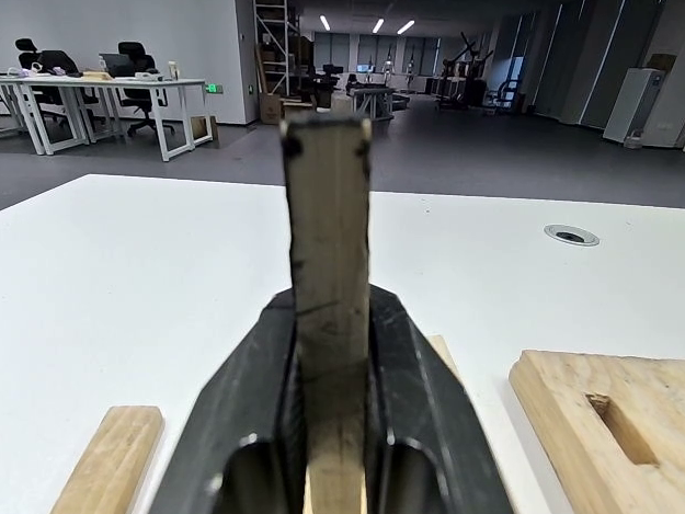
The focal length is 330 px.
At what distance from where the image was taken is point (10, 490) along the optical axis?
135mm

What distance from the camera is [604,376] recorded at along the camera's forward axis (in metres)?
0.174

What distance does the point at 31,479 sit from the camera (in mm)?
140

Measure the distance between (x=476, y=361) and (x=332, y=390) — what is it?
0.603 feet

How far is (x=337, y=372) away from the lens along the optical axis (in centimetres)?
6.1

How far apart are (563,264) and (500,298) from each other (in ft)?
0.374

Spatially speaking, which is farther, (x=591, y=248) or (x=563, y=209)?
(x=563, y=209)

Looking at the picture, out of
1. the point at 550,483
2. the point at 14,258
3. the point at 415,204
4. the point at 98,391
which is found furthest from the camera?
the point at 415,204

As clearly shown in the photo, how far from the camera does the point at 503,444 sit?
16.5 cm

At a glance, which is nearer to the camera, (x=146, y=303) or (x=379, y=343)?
(x=379, y=343)

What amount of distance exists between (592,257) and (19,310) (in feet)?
1.725

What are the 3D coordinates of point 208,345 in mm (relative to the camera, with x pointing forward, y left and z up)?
(219, 89, -59)

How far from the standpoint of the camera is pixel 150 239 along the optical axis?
35.2 centimetres

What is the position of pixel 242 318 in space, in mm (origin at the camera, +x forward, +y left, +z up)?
(246, 75, -46)

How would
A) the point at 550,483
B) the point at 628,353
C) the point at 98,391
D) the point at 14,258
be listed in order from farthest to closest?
the point at 14,258, the point at 628,353, the point at 98,391, the point at 550,483

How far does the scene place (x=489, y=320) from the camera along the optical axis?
0.842 ft

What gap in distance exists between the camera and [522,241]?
389mm

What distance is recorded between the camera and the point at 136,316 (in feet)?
0.796

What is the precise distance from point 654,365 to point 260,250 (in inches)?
12.26

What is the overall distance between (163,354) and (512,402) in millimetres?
216

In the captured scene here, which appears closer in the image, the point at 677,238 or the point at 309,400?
the point at 309,400

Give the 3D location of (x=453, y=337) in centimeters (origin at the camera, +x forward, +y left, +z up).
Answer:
(23.7, -8.0, -5.8)

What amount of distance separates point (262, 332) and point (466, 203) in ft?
1.592
